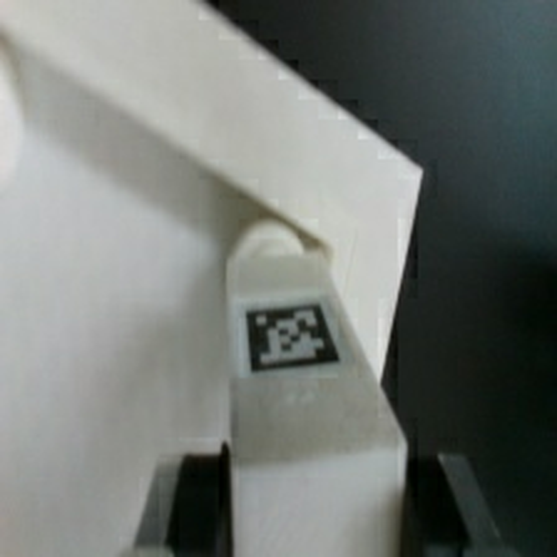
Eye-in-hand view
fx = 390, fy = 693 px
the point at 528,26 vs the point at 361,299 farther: The point at 528,26
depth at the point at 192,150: 13.3 centimeters
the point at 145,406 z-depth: 16.4 centimeters
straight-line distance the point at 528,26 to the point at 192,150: 15.6 centimeters
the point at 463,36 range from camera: 17.6 centimeters
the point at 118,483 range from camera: 16.5 centimeters
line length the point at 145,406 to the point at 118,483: 2.1 centimeters
